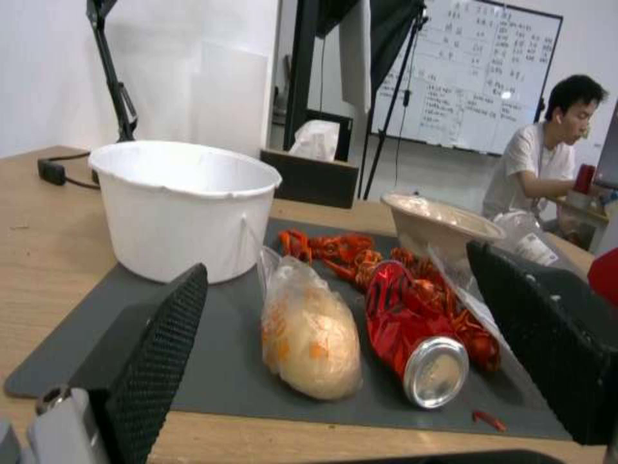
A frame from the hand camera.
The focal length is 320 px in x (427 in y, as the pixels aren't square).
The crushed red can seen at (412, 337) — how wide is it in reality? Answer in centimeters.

6.9 cm wide.

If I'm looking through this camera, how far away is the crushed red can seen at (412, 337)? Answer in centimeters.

Approximately 27.5 cm.

